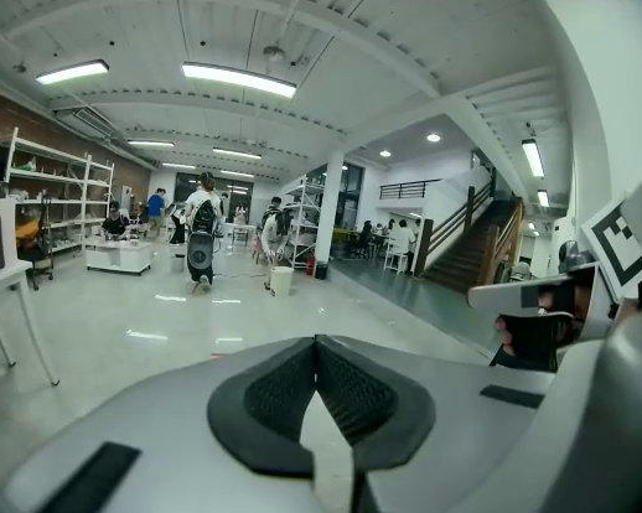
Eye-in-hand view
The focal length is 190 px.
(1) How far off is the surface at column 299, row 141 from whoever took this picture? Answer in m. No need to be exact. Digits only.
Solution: 3.8
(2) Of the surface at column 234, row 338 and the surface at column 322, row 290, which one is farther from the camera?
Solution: surface at column 322, row 290
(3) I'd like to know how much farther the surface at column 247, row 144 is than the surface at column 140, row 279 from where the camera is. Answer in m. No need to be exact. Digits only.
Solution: 1.9
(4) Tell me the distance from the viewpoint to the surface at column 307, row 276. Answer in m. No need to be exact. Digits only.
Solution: 3.7
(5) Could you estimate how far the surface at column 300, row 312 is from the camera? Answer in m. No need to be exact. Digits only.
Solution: 2.3
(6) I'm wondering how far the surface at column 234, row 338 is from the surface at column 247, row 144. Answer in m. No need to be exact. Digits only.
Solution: 4.4
